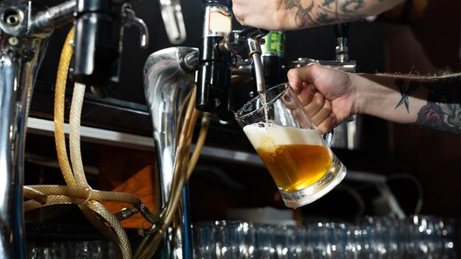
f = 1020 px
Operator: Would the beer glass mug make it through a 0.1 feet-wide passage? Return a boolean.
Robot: False
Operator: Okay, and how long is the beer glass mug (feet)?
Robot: 0.5 feet or so.
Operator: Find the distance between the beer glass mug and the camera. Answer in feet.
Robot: Roughly 4.2 feet from the viewpoint.
